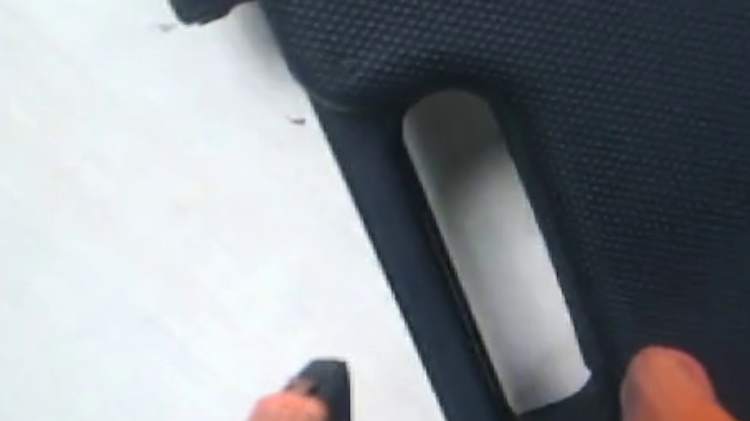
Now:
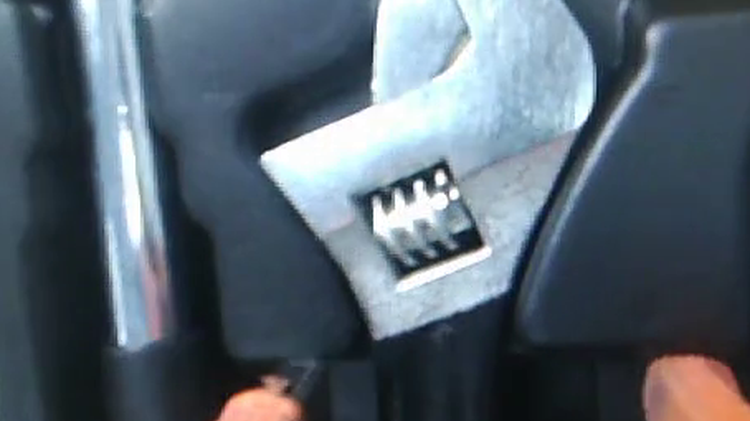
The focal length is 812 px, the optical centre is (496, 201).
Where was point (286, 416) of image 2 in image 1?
on the gripper
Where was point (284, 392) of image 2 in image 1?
on the gripper
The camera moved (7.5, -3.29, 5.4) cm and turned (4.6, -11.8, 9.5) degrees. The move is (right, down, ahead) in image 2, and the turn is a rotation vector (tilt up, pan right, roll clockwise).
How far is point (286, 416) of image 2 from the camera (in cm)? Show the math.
In image 1: it moves with the camera, so can't triangulate
Depth by eye ≈ 9.6 cm
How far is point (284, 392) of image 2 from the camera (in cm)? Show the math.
In image 1: it moves with the camera, so can't triangulate
Depth by eye ≈ 10.1 cm
